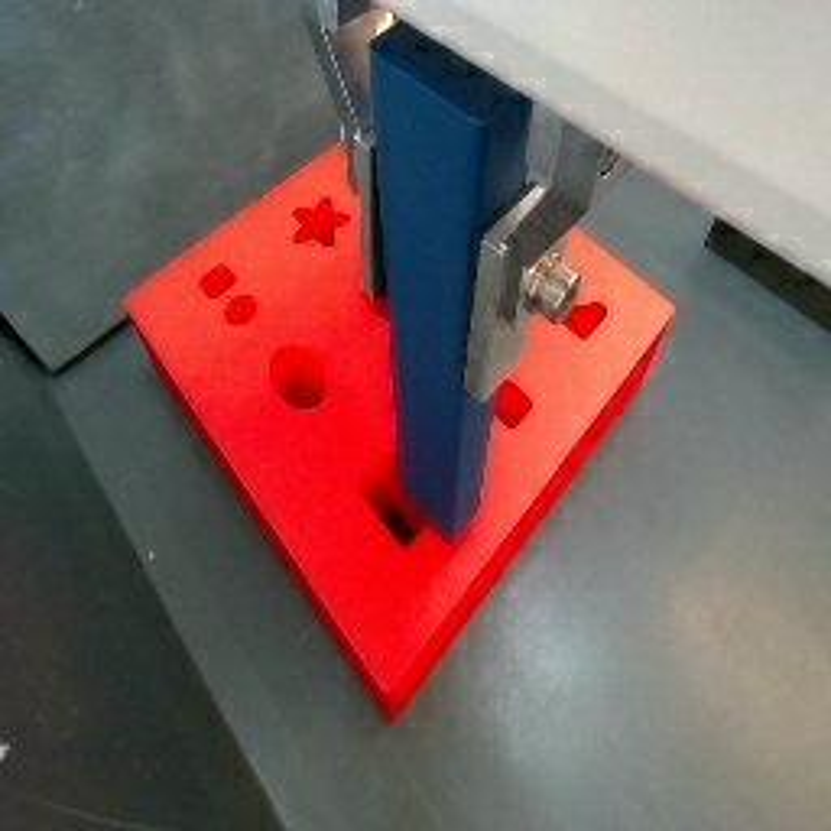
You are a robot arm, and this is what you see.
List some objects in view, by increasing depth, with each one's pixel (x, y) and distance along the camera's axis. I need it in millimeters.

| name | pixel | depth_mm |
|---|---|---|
| red shape sorter board | [264, 329] | 285 |
| black plastic part | [767, 267] | 358 |

